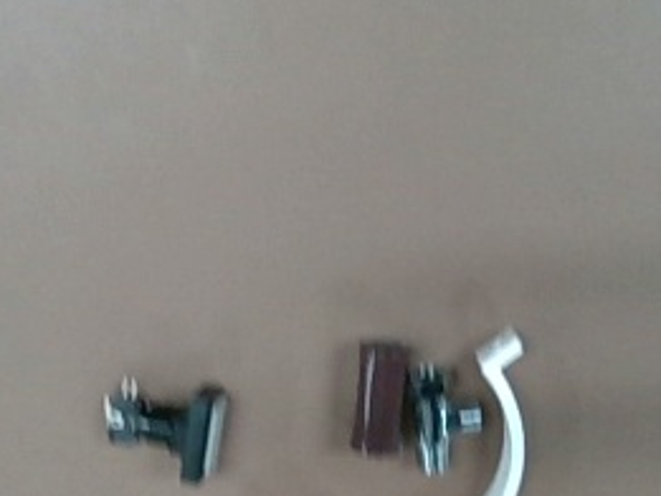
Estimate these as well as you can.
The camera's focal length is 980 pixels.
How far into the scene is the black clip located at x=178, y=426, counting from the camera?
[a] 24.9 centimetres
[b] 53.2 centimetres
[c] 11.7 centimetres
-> [b] 53.2 centimetres
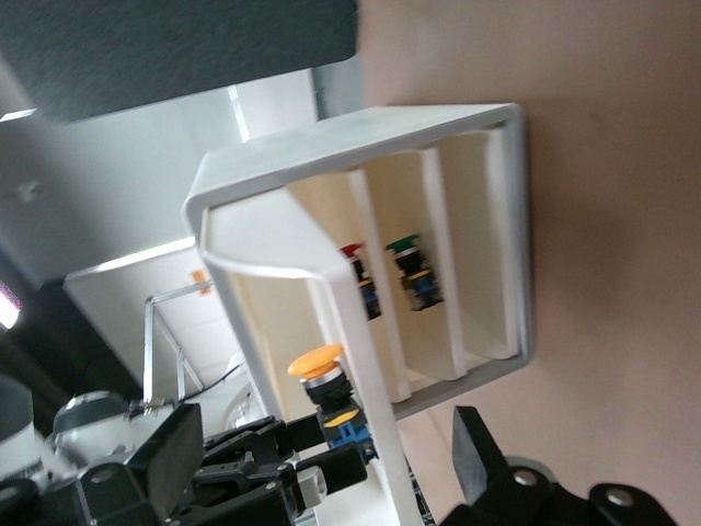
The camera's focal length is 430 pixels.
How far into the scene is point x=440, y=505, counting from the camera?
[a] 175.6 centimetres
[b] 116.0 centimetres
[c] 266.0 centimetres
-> [b] 116.0 centimetres
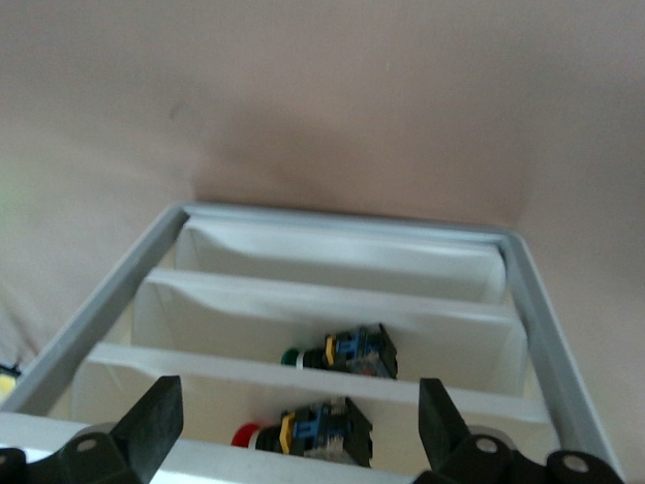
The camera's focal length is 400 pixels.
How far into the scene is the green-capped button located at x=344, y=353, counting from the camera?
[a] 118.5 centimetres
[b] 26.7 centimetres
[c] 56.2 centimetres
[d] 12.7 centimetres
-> [b] 26.7 centimetres
